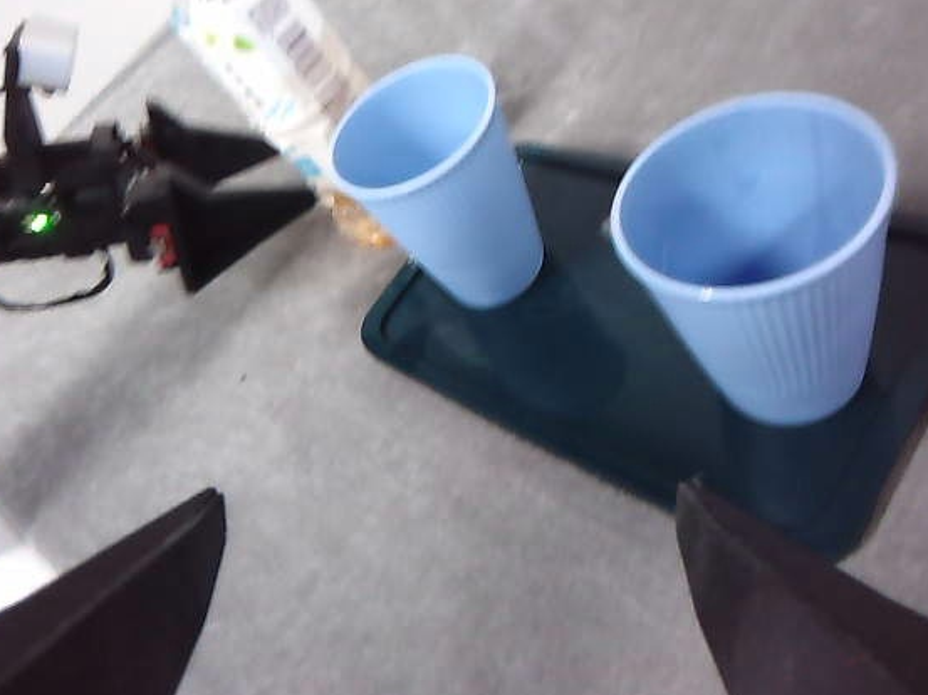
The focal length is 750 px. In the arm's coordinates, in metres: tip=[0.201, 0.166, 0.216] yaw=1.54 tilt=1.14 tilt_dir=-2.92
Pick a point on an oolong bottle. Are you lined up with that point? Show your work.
Oolong bottle: at (276, 37)
Spot straight below the gripper: below the image
Offset right in the image ≈ -0.112 m
Offset up in the image ≈ 0.289 m
Image right, in the arm's axes = (cos(yaw), sin(yaw)) = (cos(1.54), sin(1.54)) = (0.031, 1.000)
Image up, in the arm's axes = (-sin(yaw), cos(yaw)) = (-1.000, 0.031)
Move = offset right * image right + offset up * image up = -0.112 * (0.031, 1.000) + 0.289 * (-1.000, 0.031) = (-0.292, -0.103) m
Target = tip + move = (0.201, 0.166) + (-0.292, -0.103) = (-0.091, 0.063) m
Distance to move = sqrt((-0.292)^2 + (-0.103)^2) = 0.310 m
Lined up (within 0.02 m)? 0.310 >= 0.02, so no
